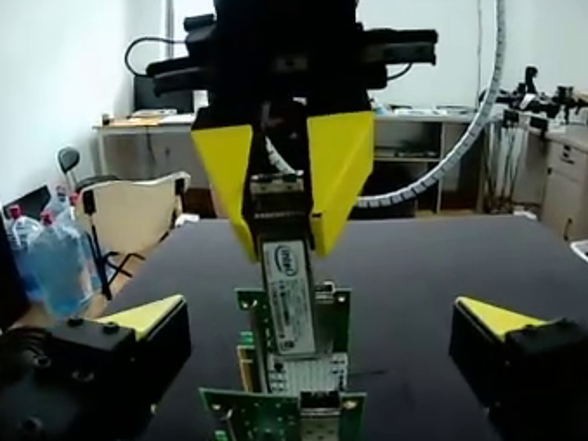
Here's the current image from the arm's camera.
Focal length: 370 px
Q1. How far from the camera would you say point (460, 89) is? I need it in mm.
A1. 2659 millimetres

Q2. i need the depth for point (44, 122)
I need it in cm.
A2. 196.9 centimetres

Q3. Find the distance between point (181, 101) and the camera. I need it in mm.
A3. 2855 millimetres

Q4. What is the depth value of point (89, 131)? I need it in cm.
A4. 246.5 centimetres

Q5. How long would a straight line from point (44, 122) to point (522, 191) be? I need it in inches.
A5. 128.0 inches

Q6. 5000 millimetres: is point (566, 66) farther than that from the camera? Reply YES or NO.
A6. NO

